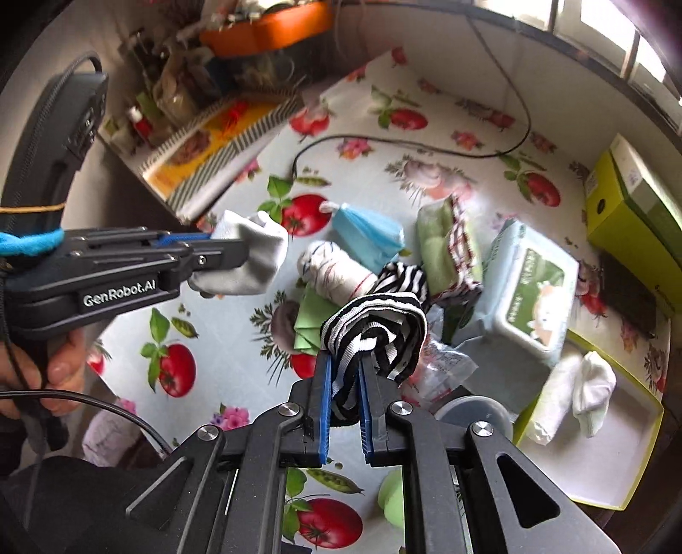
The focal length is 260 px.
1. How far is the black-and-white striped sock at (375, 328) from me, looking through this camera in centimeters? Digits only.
11.4
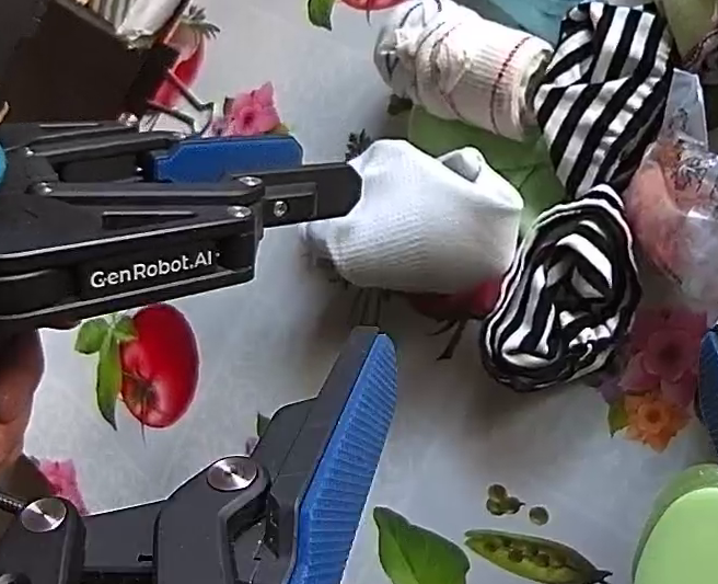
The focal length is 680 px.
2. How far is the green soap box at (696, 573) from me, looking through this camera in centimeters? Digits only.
15.8
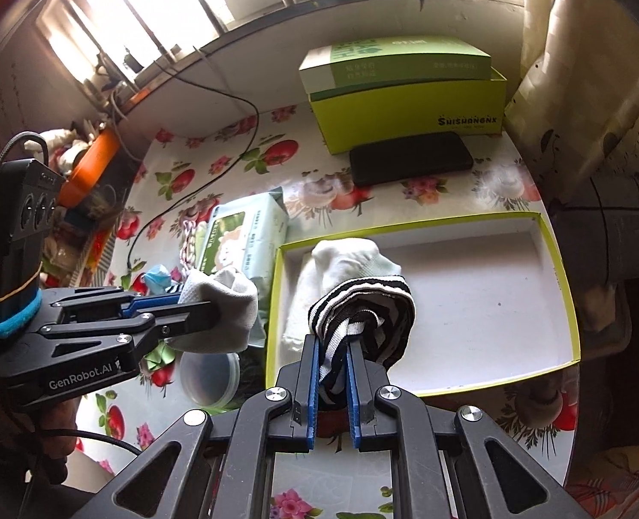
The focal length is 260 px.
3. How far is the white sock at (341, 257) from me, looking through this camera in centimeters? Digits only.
22.6
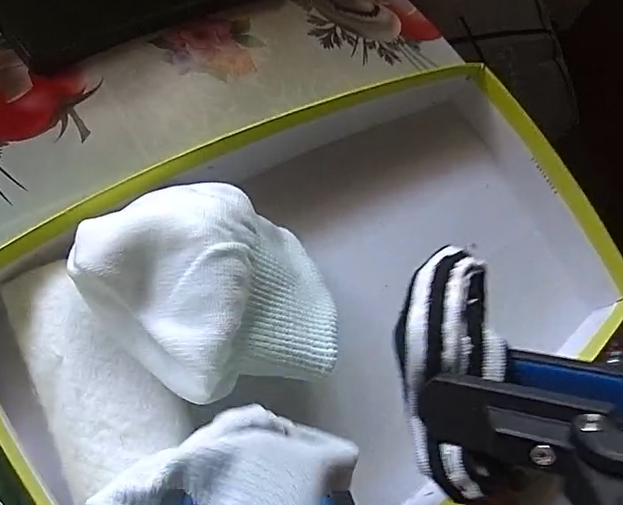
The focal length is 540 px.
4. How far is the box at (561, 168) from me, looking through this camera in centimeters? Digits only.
27.0
